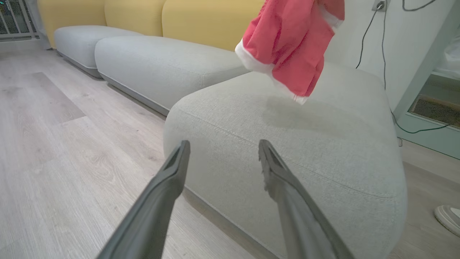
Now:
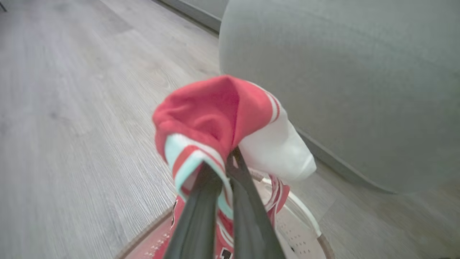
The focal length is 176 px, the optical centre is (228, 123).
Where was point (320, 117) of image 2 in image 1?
[252, 217]
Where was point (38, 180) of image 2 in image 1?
out of view
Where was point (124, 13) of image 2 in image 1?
[79, 98]
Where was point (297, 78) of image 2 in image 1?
[228, 182]
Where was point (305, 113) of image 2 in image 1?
[240, 213]
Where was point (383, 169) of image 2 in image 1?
out of view
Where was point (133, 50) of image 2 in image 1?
[80, 139]
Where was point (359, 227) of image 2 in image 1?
out of view
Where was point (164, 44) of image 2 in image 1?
[115, 131]
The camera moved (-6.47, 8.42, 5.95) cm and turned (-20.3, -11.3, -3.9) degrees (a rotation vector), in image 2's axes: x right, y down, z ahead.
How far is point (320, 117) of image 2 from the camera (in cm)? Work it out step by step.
Match in image 1: (252, 217)
Lens distortion: small
Without the rotation = (252, 217) rotated by (20.3, 11.3, 3.9) degrees = (280, 152)
Shift in x = 280 − 320 = -40 px
Pixels from centre = 280 − 228 = 52 px
Depth = (focal length × move right − pixels from centre × move ahead) ÷ shift = (176 × (-6.47) − 52 × 5.95) ÷ (-40) = (-1138.72 − 309.4) ÷ (-40) = -1448.12 ÷ (-40) = 36.2 cm
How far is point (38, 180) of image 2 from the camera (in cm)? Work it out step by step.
Match in image 1: out of view, so can't triangulate
Depth ≈ 46.0 cm
